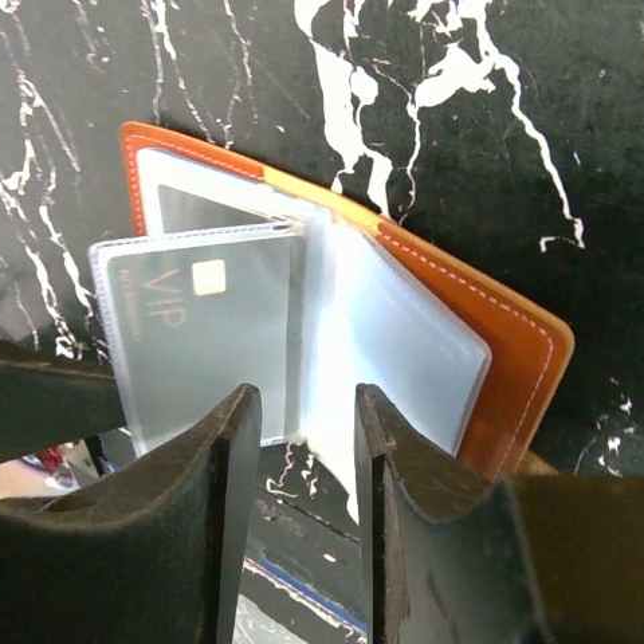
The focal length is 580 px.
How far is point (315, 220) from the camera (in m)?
0.167
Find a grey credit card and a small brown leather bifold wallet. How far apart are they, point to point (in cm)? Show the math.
Grey credit card: at (200, 289), depth ≈ 16.6 cm
Small brown leather bifold wallet: at (271, 289), depth ≈ 17.5 cm
Gap in the image plane ≈ 1.9 cm
Depth gap = 17.5 - 16.6 = 0.9 cm
Straight-line distance = √(gap in the image plane² + depth gap²) = √(1.9² + 0.9²) = 2.1 cm
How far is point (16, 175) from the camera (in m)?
0.265
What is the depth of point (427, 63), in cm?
13.1
